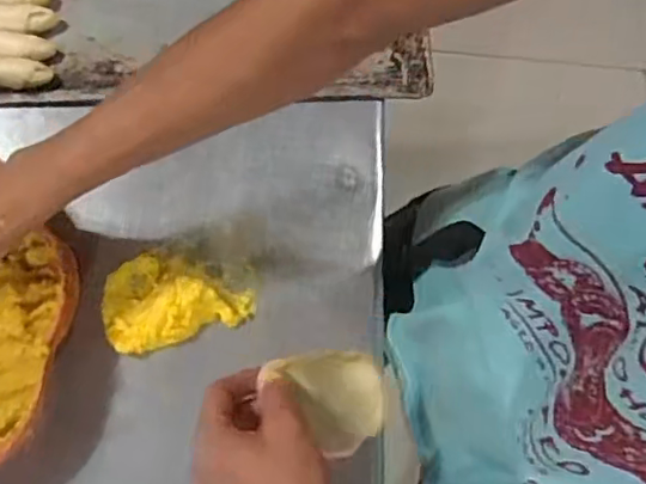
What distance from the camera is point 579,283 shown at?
37.5 cm

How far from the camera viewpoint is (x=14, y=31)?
0.594 meters

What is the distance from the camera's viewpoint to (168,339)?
0.567 metres

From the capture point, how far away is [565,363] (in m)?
0.412

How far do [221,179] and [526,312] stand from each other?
296 mm

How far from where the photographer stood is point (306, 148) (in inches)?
24.73

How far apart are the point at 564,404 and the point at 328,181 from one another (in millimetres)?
301

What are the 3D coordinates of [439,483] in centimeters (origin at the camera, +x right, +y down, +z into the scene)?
(8.7, 18.6, 58.9)

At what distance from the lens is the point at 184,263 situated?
1.951 feet

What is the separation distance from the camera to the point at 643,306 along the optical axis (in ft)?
1.116

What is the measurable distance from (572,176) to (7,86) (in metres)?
0.483

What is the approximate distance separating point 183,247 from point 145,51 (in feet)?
0.622

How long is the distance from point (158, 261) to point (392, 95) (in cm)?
26.2

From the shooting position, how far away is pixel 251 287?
59.9 cm

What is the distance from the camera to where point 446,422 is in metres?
0.560

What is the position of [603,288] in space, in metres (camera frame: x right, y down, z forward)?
(0.133, 0.020, 0.364)

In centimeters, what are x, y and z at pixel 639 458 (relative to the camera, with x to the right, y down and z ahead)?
(14.8, 10.1, 37.1)

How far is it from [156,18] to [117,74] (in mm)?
70
